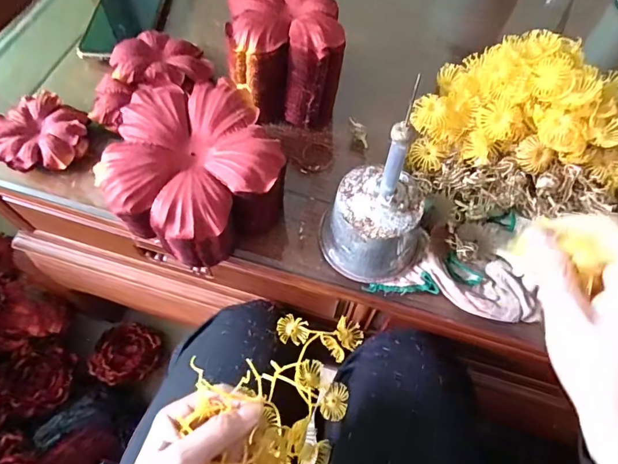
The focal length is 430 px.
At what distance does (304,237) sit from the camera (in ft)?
1.27

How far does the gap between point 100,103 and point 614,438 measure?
0.48m

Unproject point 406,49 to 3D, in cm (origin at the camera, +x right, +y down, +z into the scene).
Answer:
(18.5, -34.8, 79.8)

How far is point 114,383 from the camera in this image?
2.470 ft

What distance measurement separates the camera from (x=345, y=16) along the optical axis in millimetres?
747

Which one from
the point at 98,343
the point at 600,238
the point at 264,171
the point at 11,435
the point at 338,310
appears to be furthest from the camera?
the point at 98,343

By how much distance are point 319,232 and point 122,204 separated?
0.16 meters

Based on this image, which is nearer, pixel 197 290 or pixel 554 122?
pixel 554 122

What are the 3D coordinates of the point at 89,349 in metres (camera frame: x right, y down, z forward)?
(-0.398, 0.213, 0.799)

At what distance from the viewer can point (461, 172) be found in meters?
0.40

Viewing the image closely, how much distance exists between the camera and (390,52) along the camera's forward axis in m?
0.80

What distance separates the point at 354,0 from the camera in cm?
73.8

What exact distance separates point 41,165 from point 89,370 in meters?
0.47

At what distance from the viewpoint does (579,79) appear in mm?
342

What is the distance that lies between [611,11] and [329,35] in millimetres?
476

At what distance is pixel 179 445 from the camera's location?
290 millimetres

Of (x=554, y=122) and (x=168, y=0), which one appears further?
(x=168, y=0)

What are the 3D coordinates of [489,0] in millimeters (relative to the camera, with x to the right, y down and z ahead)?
(324, -414, 743)

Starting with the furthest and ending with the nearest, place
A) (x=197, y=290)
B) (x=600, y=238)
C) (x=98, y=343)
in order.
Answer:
(x=98, y=343)
(x=197, y=290)
(x=600, y=238)

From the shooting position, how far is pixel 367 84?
821mm

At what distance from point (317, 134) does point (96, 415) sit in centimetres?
60.2

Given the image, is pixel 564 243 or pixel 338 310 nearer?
pixel 564 243

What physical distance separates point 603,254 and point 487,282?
0.12m
